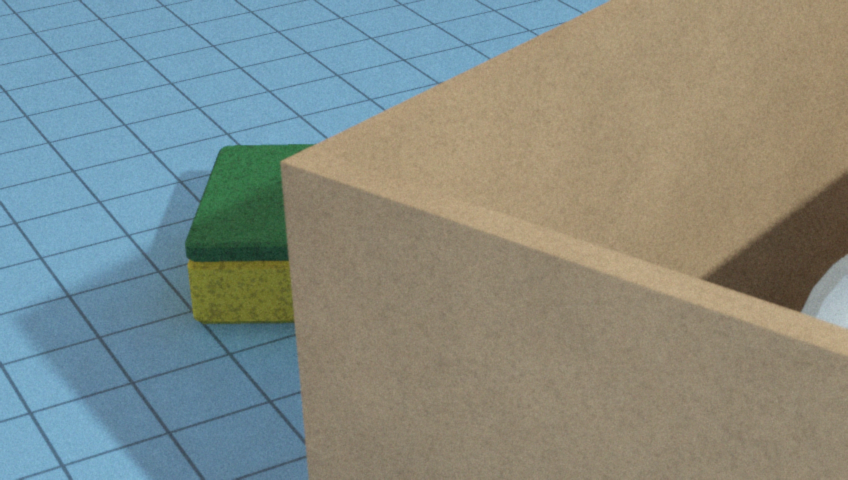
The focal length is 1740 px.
Give me the depth of point x=206, y=30.
A. 713 millimetres
B. 1267 millimetres
-> A
Give me the depth of point x=662, y=467.
A. 531 millimetres
B. 1034 millimetres
C. 140 millimetres
D. 273 millimetres
-> D
Give me the depth of point x=590, y=236.
A. 380 millimetres
B. 681 millimetres
-> A
